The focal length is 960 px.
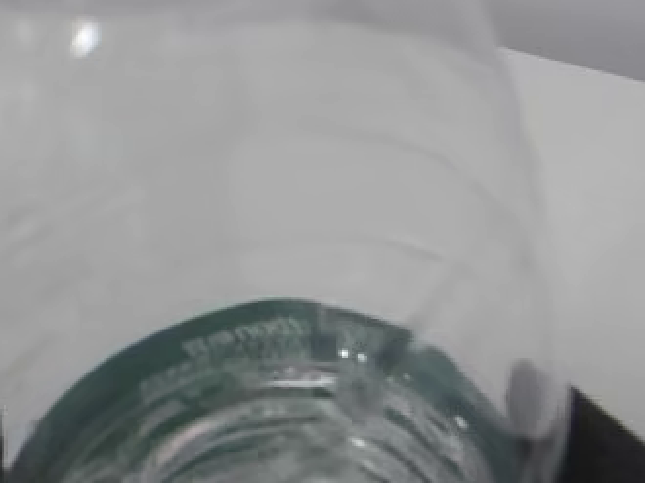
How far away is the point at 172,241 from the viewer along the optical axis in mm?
275

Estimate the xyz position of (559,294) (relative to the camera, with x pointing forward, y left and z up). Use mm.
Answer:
(239, -58, -13)

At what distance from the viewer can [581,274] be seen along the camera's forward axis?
243 millimetres

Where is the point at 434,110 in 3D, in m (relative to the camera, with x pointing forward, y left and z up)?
(0.306, -0.035, 0.042)

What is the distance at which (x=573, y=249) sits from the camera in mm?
249

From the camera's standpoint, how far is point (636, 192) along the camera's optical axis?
0.858 feet

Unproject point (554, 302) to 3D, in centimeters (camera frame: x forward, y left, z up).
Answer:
(23.8, -5.6, -1.5)

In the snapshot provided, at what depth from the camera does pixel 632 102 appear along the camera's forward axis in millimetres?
290

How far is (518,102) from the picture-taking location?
299 mm

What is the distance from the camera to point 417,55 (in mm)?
327

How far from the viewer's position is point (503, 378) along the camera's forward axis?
22.9 cm

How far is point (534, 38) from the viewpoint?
0.340m
